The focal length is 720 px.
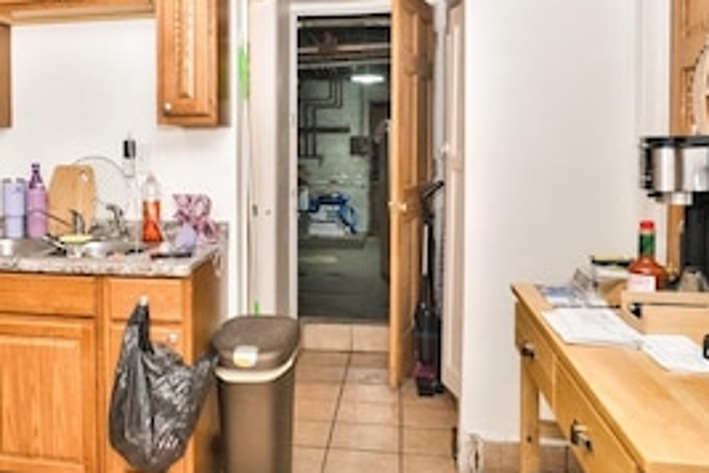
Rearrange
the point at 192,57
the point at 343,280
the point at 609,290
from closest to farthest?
the point at 609,290 < the point at 192,57 < the point at 343,280

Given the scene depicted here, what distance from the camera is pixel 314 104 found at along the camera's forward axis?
735cm

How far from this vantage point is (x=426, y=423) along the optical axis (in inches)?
145

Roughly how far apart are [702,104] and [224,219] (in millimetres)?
1821

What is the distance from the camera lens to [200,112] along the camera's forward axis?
2813 mm

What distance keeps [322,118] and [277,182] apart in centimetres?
312

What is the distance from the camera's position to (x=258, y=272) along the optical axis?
420 centimetres

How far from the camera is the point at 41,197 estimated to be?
3000mm

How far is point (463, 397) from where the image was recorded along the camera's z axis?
3.22 meters

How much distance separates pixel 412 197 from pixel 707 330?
7.53ft

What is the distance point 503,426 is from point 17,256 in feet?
6.81

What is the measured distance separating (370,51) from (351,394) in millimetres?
2801

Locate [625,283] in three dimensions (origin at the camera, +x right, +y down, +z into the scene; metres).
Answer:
(0.72, 0.12, 2.21)

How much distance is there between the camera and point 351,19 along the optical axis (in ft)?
15.1

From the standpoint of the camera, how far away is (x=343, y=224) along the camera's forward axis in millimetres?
7344

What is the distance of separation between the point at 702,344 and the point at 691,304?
133 millimetres

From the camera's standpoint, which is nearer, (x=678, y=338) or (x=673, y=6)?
(x=678, y=338)

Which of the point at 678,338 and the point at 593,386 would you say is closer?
the point at 593,386

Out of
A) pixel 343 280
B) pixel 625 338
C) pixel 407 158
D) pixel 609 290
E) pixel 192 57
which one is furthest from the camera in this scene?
pixel 343 280

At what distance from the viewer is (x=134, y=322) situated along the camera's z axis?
238 cm

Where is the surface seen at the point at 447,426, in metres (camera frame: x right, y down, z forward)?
(0.40, 0.88, 3.67)

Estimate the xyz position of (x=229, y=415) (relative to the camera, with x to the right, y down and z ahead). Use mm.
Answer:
(-466, 640, 2635)

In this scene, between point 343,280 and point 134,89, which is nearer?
point 134,89
